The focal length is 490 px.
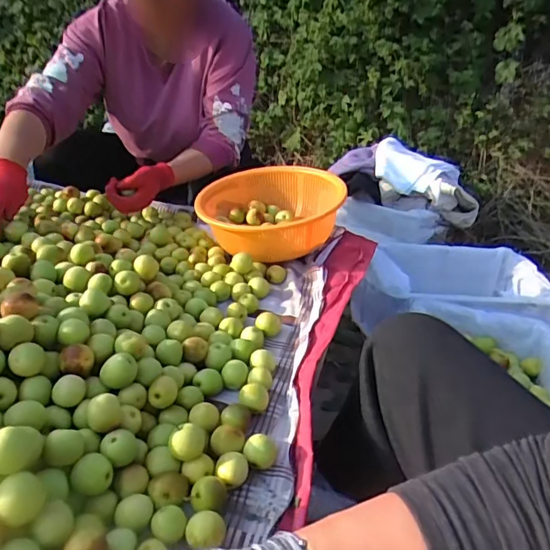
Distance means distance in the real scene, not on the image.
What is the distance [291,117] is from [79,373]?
202.6 centimetres

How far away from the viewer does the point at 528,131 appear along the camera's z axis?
2.15 m

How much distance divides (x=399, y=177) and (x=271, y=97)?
0.93 meters

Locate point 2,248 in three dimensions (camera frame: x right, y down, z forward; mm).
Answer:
(-388, -38, 695)

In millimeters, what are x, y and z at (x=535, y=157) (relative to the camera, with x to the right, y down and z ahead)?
(1110, -502, 2088)

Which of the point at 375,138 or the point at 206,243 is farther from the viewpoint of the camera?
the point at 375,138

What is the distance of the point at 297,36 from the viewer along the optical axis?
82.85 inches

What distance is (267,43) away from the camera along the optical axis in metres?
2.19

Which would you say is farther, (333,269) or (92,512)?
(333,269)

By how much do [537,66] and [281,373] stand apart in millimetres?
2141

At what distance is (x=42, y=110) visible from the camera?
88.4cm

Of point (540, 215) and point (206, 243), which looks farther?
point (540, 215)

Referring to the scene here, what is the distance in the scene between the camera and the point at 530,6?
1.87 m

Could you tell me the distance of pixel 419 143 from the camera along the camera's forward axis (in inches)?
78.37

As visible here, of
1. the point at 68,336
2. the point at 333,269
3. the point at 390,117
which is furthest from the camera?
the point at 390,117

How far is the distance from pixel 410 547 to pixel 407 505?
0.081ft

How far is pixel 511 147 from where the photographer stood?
2.03m

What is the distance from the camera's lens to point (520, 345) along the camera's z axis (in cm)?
100.5

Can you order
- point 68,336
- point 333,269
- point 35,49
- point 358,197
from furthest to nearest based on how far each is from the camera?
point 35,49 > point 358,197 > point 333,269 > point 68,336

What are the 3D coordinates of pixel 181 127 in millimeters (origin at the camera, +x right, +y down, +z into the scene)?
(-226, -359, 1188)

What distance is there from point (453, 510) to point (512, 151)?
2.05 metres

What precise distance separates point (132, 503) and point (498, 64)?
2.17m

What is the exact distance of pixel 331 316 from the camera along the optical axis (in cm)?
67.6
